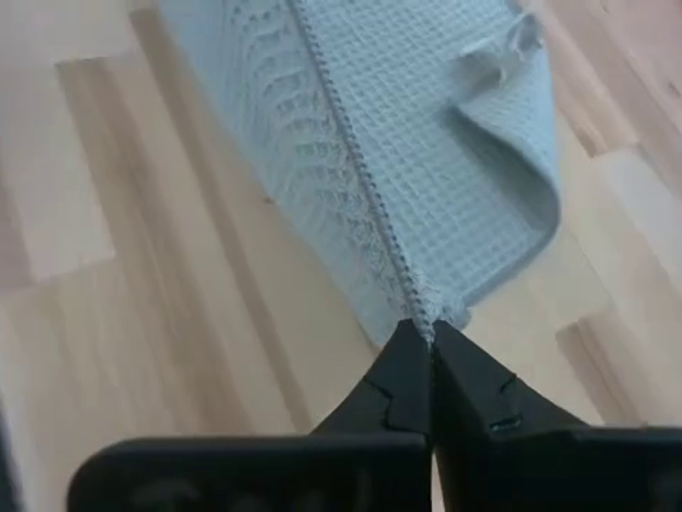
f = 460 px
How far is it from point (x=68, y=185) over to point (x=53, y=125)?
(A) 34 mm
(B) 69 mm
(A)
Which one is farther, camera-wise: point (x=68, y=185) or point (x=478, y=424)?
(A) point (x=478, y=424)
(B) point (x=68, y=185)
(B)
Can you measure point (x=385, y=420) to point (x=97, y=178)?
(A) 210 mm
(B) 461 mm
(C) 96 mm
(D) 1013 mm
(A)
How long would a straight line from point (x=370, y=113) to point (x=93, y=266) be?
(A) 157 mm
(B) 331 mm
(C) 75 mm
(A)
what is distance of point (x=385, y=420) to the camera
(A) 62 mm
(B) 111 mm
(C) 201 mm
(A)
Along the viewing direction, how far away is point (x=53, y=125)?
(A) 502 mm
(B) 2365 mm
(C) 1090 mm
(D) 231 mm
(D)
Check the photo: how much farther is point (x=370, y=113) than point (x=93, y=266)?
(A) 102 mm
(B) 10 mm
(C) 47 mm
(D) 22 mm
(C)
